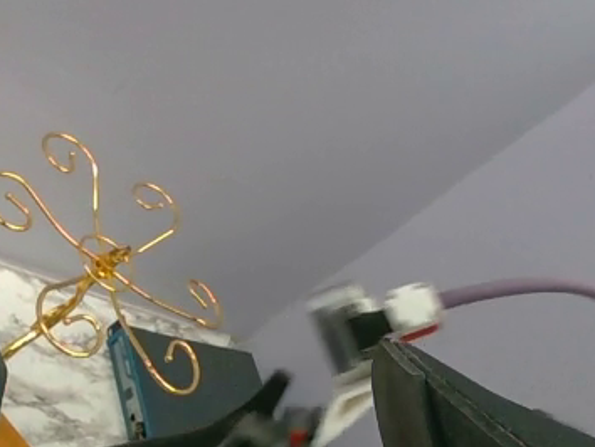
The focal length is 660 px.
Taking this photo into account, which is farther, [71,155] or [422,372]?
[71,155]

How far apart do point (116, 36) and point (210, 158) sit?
0.226m

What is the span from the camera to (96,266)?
1.762 feet

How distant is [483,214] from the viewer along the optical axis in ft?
3.391

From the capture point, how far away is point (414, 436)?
0.126 m

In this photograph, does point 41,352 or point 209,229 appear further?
point 209,229

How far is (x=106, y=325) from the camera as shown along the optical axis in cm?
97.6

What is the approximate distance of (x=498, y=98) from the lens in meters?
0.973

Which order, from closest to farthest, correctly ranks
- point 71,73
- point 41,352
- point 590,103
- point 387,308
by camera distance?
point 387,308, point 71,73, point 41,352, point 590,103

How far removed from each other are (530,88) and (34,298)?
756 millimetres

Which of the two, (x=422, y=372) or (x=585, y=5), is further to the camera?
(x=585, y=5)

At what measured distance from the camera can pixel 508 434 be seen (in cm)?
9.3

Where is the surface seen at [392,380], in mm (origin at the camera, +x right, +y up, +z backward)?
(20, -34, -142)

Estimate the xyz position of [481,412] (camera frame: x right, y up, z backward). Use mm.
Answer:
(28, -29, -102)

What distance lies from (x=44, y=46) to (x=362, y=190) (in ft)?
1.711

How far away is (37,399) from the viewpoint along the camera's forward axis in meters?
0.791

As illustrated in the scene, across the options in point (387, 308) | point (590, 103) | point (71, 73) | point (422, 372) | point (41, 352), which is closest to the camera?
point (422, 372)

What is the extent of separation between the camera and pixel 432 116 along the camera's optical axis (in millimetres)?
958

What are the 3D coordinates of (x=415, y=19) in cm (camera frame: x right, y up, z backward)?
(13.8, 24.1, -82.3)

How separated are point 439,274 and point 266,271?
27.9 cm

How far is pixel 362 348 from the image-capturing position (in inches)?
10.61

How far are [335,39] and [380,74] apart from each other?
3.64 inches

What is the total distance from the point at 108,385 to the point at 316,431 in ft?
2.332
